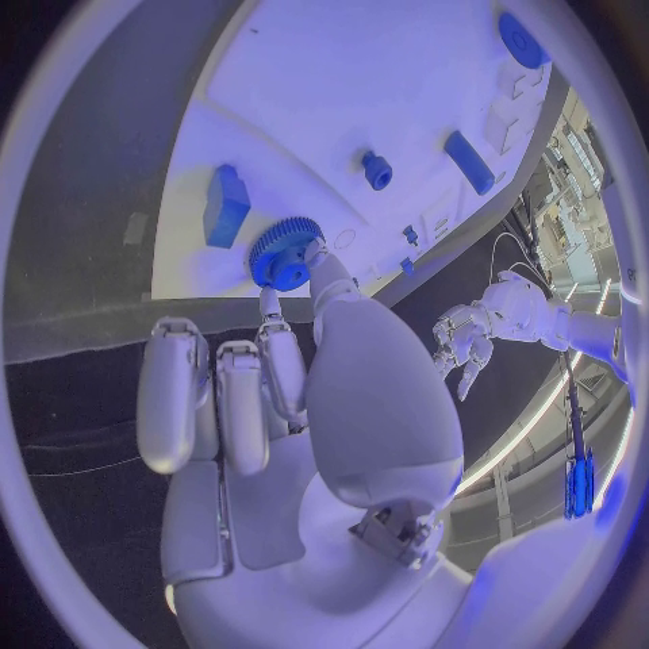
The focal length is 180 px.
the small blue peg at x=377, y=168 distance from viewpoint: 75 millimeters
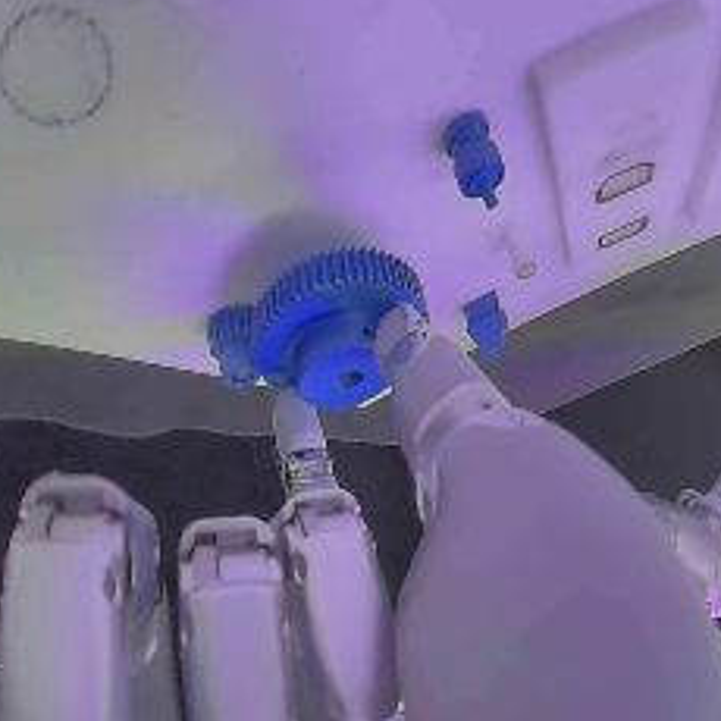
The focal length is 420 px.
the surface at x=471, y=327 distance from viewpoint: 213 millimeters
